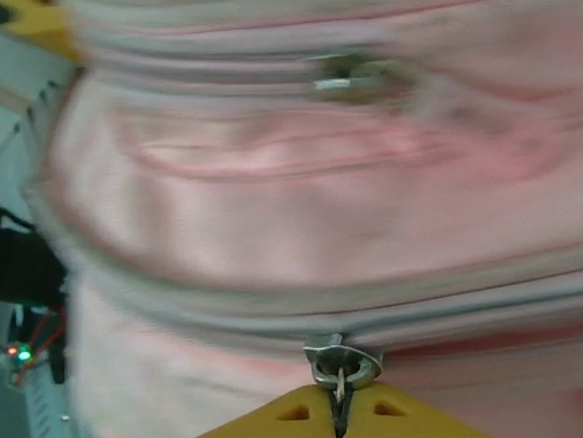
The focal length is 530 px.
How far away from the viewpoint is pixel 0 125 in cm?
71.6

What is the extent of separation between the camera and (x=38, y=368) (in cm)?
51.0

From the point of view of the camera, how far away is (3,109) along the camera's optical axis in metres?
0.703

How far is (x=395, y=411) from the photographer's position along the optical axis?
0.079 metres

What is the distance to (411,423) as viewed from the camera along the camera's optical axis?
2.91 inches

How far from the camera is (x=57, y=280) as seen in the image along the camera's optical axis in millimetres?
485

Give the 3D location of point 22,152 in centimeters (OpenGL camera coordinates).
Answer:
(-34.7, 8.6, -71.6)

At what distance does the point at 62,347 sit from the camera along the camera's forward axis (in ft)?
1.612

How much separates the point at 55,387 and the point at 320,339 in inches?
18.06

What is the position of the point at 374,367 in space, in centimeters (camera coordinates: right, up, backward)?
(1.5, -2.6, -9.1)

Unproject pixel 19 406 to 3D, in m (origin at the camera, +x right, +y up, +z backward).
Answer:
(-0.250, -0.174, -0.510)

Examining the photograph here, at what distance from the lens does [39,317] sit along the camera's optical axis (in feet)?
1.624

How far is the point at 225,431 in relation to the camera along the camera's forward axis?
2.94 inches
